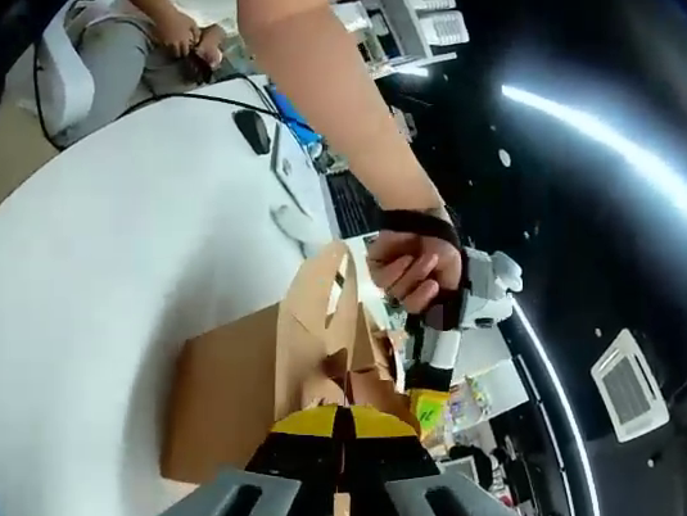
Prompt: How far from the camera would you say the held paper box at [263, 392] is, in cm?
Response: The depth is 10.1 cm.

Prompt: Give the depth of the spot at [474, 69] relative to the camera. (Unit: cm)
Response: The depth is 234.0 cm.

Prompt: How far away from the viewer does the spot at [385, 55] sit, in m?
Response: 2.345 m from the camera.

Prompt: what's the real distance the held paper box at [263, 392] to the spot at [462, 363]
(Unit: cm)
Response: It comes to 497.5 cm.

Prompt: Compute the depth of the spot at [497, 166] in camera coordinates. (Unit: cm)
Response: Looks like 296.7 cm.

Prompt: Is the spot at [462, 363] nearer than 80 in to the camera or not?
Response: No.

